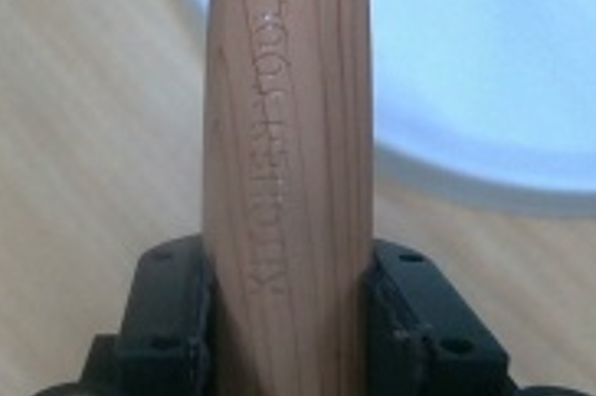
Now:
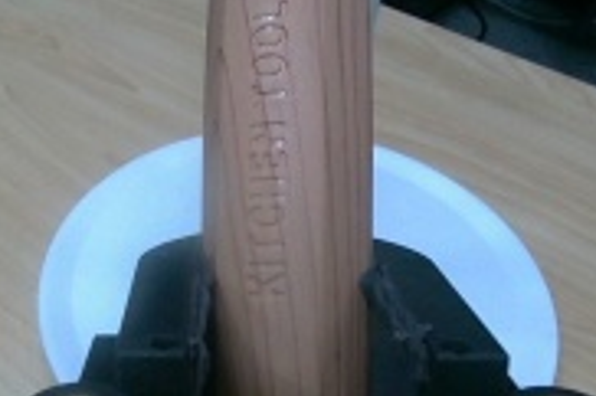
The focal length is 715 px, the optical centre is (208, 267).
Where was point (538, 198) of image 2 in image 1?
out of view
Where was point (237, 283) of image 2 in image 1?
moved
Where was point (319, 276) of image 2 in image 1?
moved
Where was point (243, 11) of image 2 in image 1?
moved
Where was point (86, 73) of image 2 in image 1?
out of view
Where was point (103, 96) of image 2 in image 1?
out of view
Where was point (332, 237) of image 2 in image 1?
moved
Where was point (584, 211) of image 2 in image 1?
out of view
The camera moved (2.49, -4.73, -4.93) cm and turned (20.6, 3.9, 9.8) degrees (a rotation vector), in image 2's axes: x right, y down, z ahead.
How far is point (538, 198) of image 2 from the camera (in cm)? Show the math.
Match in image 1: out of view, so can't triangulate
Depth by eye: about 35.1 cm
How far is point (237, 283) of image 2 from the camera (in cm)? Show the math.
Match in image 1: it moved, so can't triangulate
Depth by eye: about 9.2 cm
